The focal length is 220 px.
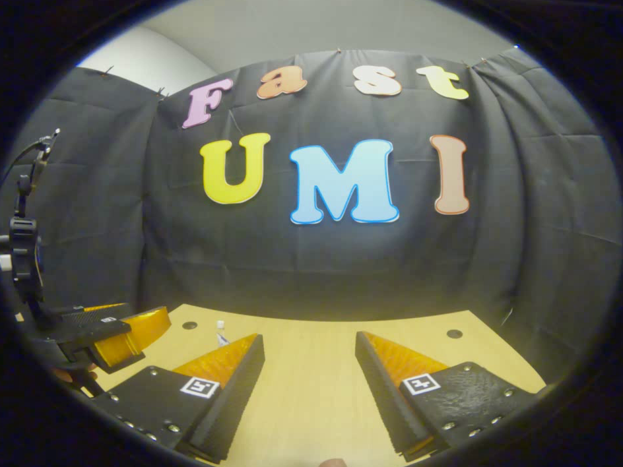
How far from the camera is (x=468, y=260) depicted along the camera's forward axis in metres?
0.57

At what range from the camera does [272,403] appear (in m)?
0.31

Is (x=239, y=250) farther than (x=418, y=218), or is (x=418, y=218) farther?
(x=239, y=250)

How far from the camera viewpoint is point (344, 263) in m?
0.65

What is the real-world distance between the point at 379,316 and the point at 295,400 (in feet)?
1.36

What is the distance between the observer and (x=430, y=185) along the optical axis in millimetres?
573

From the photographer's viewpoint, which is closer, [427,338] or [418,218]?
[427,338]

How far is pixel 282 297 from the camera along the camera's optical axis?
27.52 inches

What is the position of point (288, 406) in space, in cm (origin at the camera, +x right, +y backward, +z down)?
(-4.5, -30.1, 39.4)

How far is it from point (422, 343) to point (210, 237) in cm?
80.0

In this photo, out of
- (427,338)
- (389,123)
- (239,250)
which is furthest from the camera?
(239,250)

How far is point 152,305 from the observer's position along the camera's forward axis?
847mm

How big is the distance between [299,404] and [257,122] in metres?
0.94

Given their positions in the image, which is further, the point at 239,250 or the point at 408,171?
the point at 239,250

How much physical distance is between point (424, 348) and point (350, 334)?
230mm

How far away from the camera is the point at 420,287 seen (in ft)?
1.99

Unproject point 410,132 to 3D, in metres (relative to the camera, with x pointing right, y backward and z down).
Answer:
(0.310, -0.571, -0.368)

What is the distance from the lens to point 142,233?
2.734 feet

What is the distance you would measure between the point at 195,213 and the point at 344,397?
828mm

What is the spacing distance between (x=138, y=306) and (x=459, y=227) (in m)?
1.47

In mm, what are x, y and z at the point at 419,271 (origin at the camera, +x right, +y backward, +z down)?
(333, -602, 124)

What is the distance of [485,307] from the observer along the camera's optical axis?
1.812 feet

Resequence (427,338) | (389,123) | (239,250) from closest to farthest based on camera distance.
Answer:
(427,338)
(389,123)
(239,250)
